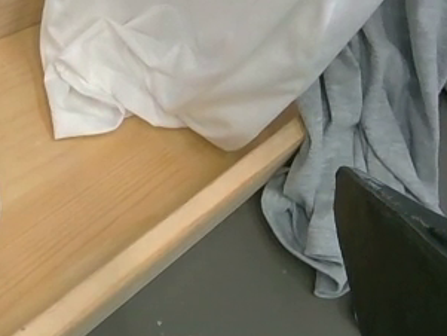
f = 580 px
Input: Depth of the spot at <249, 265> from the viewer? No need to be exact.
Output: around 0.41 m
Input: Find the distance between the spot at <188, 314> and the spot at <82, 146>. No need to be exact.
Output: around 0.14 m
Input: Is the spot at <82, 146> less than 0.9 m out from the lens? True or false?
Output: true
